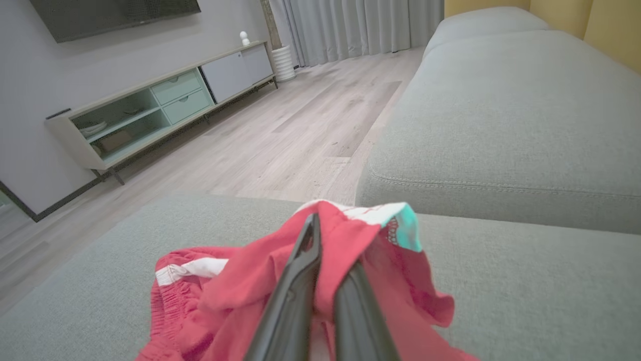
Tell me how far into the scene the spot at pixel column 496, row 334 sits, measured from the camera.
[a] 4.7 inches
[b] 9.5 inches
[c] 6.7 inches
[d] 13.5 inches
c
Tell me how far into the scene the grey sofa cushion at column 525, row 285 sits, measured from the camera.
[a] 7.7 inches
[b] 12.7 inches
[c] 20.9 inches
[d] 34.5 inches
a
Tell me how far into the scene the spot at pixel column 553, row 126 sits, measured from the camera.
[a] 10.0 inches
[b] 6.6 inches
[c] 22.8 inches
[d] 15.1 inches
d
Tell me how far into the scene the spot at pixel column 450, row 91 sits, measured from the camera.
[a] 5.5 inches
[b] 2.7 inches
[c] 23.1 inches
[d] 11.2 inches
c
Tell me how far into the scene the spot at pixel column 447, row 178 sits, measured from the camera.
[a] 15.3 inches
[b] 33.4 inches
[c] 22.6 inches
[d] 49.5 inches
a
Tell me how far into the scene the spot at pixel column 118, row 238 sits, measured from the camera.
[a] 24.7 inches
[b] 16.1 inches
b
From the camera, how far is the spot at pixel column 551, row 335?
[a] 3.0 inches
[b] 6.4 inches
b
